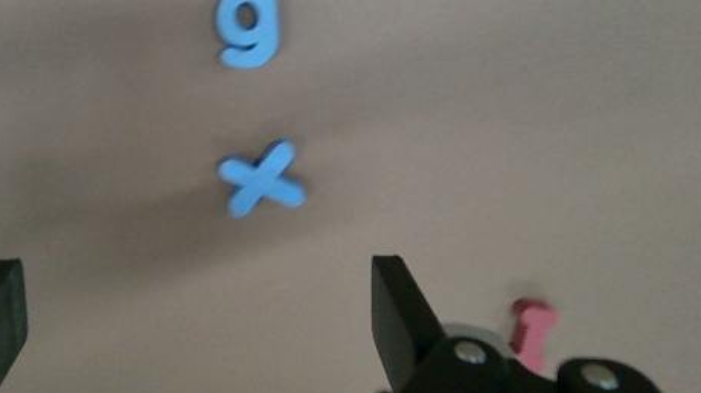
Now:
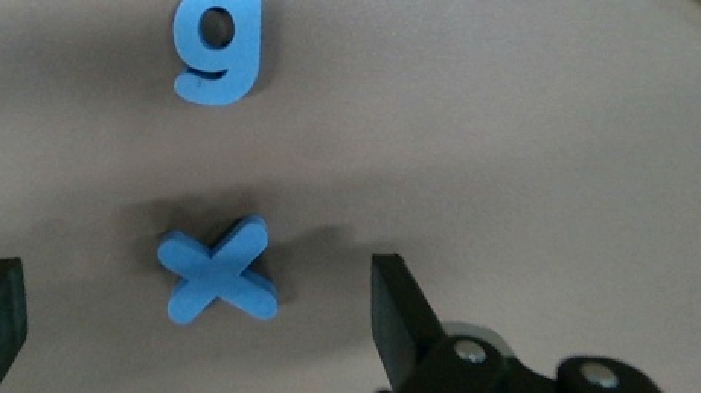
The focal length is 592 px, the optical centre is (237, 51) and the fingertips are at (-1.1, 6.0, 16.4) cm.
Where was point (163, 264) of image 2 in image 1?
[223, 178]
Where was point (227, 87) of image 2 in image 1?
[258, 54]
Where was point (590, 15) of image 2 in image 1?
out of view
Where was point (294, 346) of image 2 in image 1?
[317, 222]
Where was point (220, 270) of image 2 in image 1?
[262, 177]
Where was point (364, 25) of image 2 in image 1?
[346, 2]
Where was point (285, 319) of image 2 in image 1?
[310, 204]
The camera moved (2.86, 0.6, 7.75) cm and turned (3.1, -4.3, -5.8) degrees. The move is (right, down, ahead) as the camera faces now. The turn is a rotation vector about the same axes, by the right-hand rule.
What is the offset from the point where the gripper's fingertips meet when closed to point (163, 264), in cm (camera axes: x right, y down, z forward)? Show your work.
Match in image 1: (223, 178)
Lens distortion: small
Without the rotation = (223, 178) rotated by (-3.1, 4.3, 5.8) degrees = (253, 212)
Parallax in x = 253 - 163 = 90 px
Pixels from centre = 253 - 237 = 16 px
Depth = (focal length * move right - pixels from centre * move ahead) / parallax = (592 * 2.86 - 16 * 7.75) / 90 = (1693.12 - 124) / 90 = 1569.12 / 90 = 17.4 cm
Right of the camera = (x - centre x) * depth / focal length = (163 - 237) * 17.4 / 592 = -2.2 cm
Down from the camera = (y - centre y) * depth / focal length = (264 - 51) * 17.4 / 592 = 6.3 cm
From the fingertips = (right, down, depth) - fingertips = (-2.2, 6.3, 17.4) - (-1.1, 6.0, 16.4) = (-1.1, 0.3, 1.0) cm
Would closing now pinch that exact spot? maybe
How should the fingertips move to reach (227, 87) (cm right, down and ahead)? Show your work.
Match in image 1: (258, 54)
Lens distortion: small
Without the rotation = (258, 54) rotated by (-3.1, 4.3, 5.8) degrees = (301, 91)
Parallax in x = 301 - 227 = 74 px
Pixels from centre = 301 - 237 = 64 px
Depth = (focal length * move right - pixels from centre * move ahead) / parallax = (592 * 2.86 - 64 * 7.75) / 74 = (1693.12 - 496) / 74 = 1197.12 / 74 = 16.2 cm
Right of the camera = (x - centre x) * depth / focal length = (227 - 237) * 16.2 / 592 = -0.3 cm
Down from the camera = (y - centre y) * depth / focal length = (87 - 51) * 16.2 / 592 = 1.0 cm
From the fingertips = (right, down, depth) - fingertips = (-0.3, 1.0, 16.2) - (-1.1, 6.0, 16.4) = (0.8, -5.0, -0.2) cm
Would closing now pinch that exact spot? no
